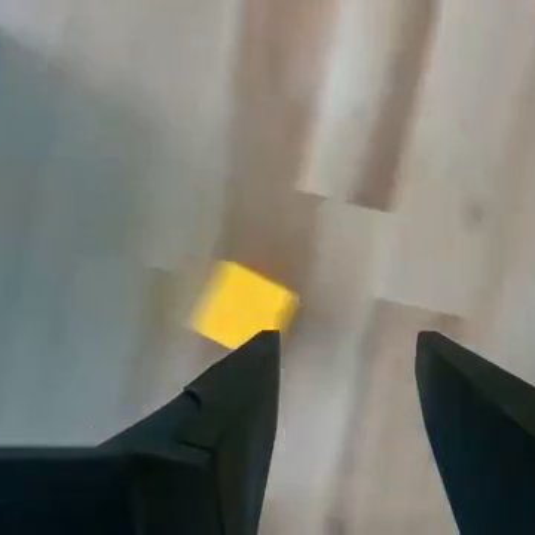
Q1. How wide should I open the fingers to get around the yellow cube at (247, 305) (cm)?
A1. 3.3

